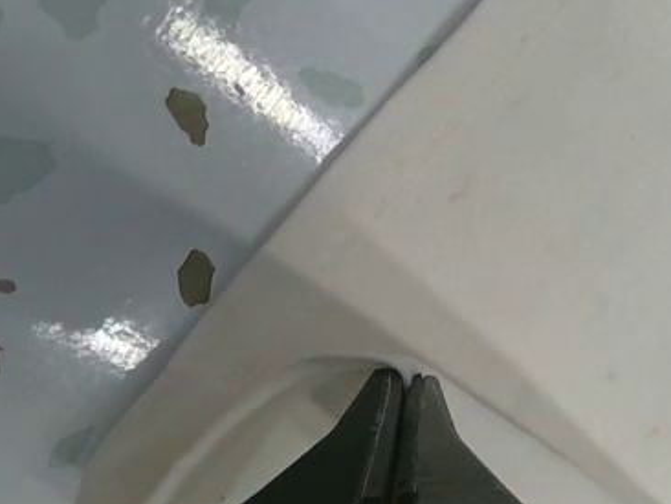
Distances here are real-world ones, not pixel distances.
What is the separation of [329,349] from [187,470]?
0.156ft

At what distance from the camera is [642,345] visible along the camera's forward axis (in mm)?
236

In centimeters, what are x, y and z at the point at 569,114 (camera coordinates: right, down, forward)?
(6.5, -3.8, 19.3)

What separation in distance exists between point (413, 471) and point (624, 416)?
184 mm

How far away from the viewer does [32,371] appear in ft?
0.55

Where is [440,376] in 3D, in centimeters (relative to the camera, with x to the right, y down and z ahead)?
(3.1, 3.7, 20.9)

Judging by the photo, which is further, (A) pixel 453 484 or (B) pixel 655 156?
(B) pixel 655 156

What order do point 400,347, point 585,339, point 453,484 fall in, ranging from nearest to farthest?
point 453,484, point 400,347, point 585,339

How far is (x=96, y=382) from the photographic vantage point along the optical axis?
0.570 feet

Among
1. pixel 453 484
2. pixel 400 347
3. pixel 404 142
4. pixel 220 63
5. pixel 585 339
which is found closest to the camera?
pixel 453 484

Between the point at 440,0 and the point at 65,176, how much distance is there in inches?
3.66

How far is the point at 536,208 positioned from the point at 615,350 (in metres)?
0.07

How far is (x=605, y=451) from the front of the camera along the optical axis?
0.25 metres

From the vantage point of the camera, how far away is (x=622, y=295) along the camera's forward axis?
0.22 m

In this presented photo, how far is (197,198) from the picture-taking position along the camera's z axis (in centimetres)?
16.7

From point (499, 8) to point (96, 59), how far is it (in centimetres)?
9.4

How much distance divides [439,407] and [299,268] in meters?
0.07

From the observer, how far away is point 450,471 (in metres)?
0.09

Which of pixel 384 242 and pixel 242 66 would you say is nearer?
pixel 242 66

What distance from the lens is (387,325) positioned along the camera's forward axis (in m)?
0.20

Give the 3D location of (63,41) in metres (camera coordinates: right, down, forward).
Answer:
(-0.052, -0.041, 0.148)

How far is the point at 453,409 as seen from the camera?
0.706ft
